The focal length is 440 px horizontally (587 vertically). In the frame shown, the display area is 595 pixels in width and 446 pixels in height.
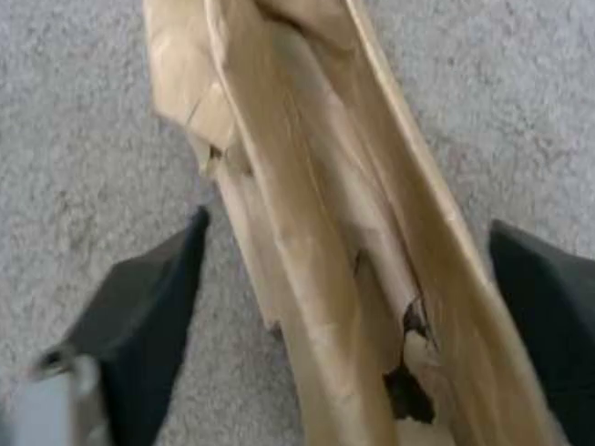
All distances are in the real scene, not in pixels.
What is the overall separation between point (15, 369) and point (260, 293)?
82mm

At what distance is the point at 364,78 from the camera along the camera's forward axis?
0.484 feet

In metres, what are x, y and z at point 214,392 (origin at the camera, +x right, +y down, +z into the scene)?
(-0.027, 0.041, 0.143)

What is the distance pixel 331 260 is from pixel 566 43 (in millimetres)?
121

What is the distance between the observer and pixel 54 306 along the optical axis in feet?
0.497

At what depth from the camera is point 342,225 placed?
0.143 meters

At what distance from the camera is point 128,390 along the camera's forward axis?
0.088m

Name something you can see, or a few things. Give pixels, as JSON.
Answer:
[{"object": "carton", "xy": [333, 295]}]

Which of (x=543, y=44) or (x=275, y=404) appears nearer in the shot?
(x=275, y=404)

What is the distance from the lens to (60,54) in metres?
0.173

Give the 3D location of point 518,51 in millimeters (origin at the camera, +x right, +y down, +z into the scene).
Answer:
(85, -49, 171)

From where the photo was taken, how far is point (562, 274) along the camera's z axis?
0.104 meters

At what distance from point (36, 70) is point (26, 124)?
0.016 m

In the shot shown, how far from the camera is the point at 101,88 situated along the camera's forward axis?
0.170 m

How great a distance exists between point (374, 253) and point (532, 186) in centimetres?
6.5

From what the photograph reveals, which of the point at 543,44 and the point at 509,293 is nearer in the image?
the point at 509,293

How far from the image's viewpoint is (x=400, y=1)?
17.6 cm
